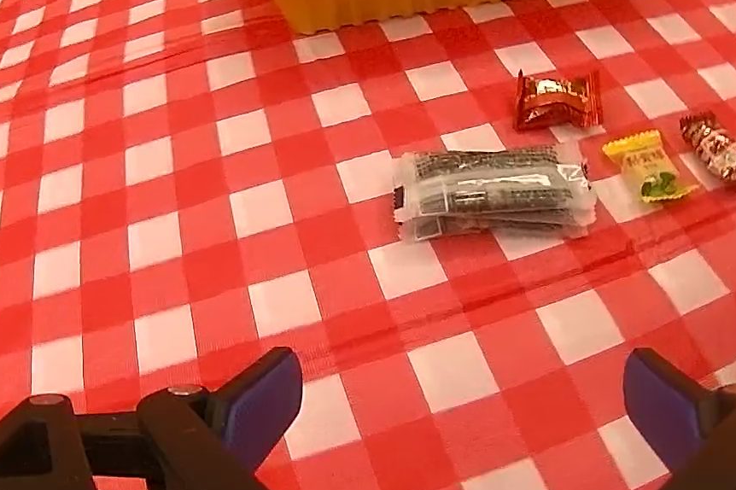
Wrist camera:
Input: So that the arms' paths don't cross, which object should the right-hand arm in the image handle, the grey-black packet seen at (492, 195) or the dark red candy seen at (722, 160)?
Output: The dark red candy.
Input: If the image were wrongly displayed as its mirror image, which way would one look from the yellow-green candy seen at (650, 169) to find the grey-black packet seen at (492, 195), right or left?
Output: Right.
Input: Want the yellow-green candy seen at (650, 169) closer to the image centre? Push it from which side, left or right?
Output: Right.
